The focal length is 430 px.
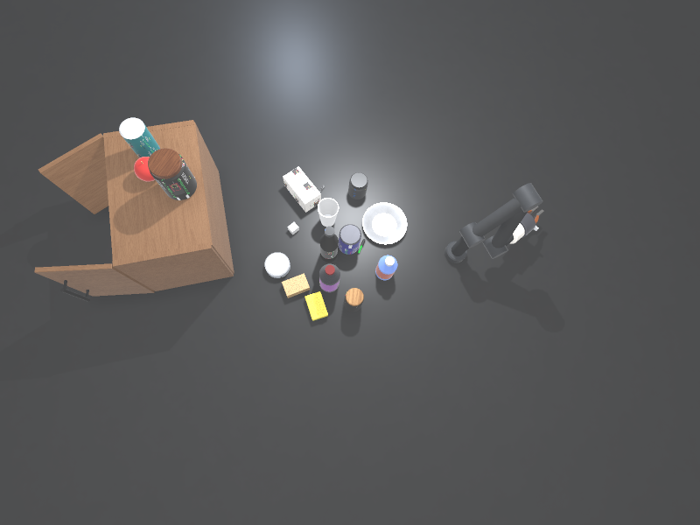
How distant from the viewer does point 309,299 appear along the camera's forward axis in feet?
4.686

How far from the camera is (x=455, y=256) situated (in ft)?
4.906

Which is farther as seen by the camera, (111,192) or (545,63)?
(545,63)

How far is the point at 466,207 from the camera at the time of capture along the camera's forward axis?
1591 mm

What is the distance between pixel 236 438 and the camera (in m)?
1.319

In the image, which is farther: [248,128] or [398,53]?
[398,53]

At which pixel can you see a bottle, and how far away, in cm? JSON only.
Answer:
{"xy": [329, 245], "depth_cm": 134.8}

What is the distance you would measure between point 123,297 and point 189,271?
0.291 metres

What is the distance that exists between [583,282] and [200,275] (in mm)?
1329

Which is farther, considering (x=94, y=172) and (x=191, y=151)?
(x=94, y=172)

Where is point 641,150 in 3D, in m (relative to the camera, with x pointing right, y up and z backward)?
(1.169, 0.447, -1.709)

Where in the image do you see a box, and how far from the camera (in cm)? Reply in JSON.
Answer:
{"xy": [296, 285], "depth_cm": 143.2}

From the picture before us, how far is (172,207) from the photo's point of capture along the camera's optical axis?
3.943 feet

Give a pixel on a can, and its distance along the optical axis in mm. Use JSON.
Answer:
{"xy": [277, 265], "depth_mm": 1448}

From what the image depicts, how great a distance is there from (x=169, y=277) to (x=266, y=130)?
67.5cm

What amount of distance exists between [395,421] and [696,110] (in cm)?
178.5

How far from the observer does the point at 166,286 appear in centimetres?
141.0

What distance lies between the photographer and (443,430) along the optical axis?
1.362m

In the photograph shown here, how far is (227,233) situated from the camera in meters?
1.483

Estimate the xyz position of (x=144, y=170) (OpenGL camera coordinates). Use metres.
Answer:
(-0.561, 0.252, -1.166)
